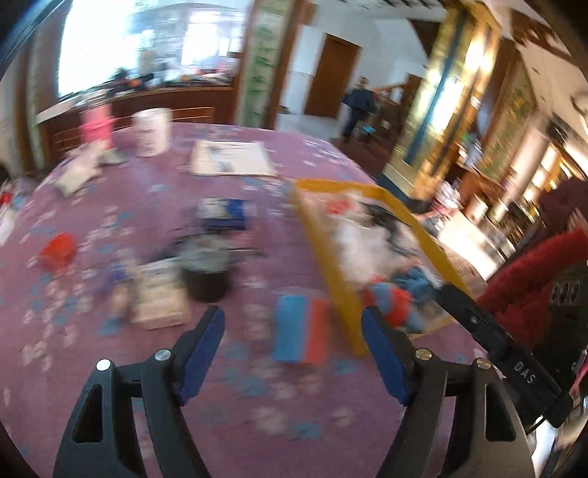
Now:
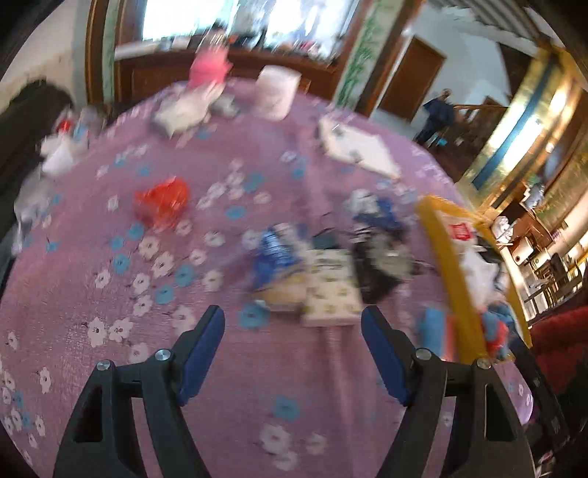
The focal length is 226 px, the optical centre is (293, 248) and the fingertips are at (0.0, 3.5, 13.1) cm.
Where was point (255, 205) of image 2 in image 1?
[120, 238]
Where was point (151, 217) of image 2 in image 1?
[53, 266]
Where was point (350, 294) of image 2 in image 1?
[170, 296]
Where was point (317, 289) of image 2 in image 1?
[140, 296]
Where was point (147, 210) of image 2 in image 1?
[50, 261]
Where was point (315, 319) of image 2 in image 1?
[141, 321]
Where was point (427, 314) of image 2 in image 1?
[280, 303]
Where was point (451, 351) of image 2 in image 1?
[318, 337]
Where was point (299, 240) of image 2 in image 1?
[132, 259]
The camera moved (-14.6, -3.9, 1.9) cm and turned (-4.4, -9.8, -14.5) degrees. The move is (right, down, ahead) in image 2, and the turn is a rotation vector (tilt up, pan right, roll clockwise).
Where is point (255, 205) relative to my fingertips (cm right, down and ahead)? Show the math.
In image 1: (120, 238)
Lens distortion: too large to triangulate
Depth ≈ 27.4 cm
Right of the camera = (x − centre x) × depth / focal length = (255 − 293) × 27.4 / 226 = -4.6 cm
Down from the camera = (y − centre y) × depth / focal length = (205 − 248) × 27.4 / 226 = -5.2 cm
Offset = (right, down, depth) − fingertips = (-4.6, -5.2, 27.4) − (0.0, 3.5, 13.1) = (-4.6, -8.7, 14.3) cm
Between the fingers? no
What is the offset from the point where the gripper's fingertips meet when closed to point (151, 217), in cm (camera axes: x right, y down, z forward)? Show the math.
In image 1: (53, 266)
Lens distortion: too large to triangulate
Depth ≈ 20.0 cm
Right of the camera ≈ -14.8 cm
Down from the camera ≈ -3.2 cm
Offset = (right, down, depth) − fingertips = (-14.8, -3.2, 20.0) − (0.0, 3.5, 13.1) = (-14.8, -6.7, 6.9) cm
Between the fingers? no
